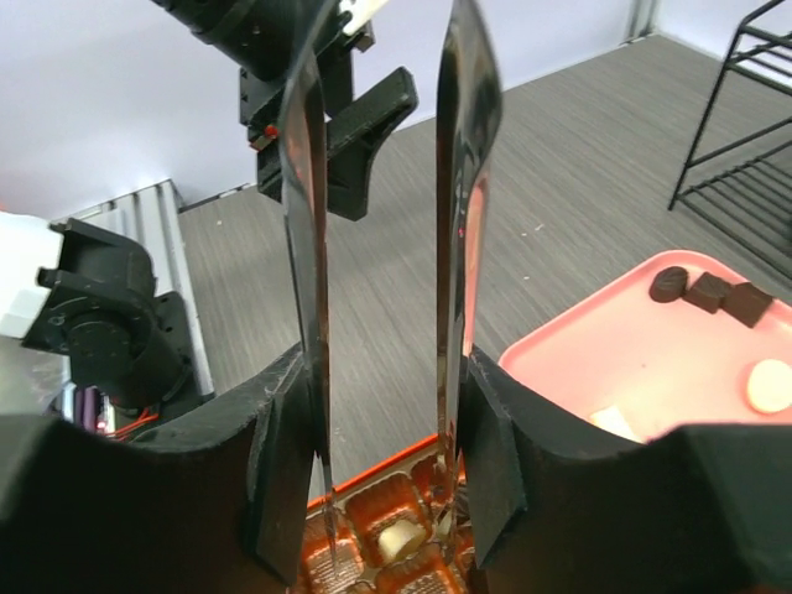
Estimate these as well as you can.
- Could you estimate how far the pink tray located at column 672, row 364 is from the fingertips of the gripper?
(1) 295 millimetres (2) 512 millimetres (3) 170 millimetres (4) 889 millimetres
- 1
